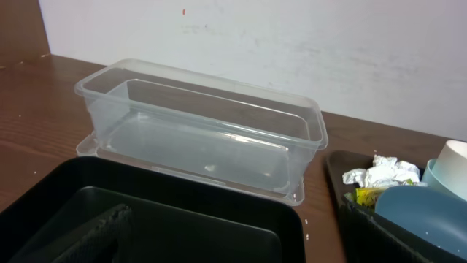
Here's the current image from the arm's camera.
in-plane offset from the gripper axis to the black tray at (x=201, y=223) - 3.8 cm to the left and 14.5 cm down
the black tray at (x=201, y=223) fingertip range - 19.8 cm
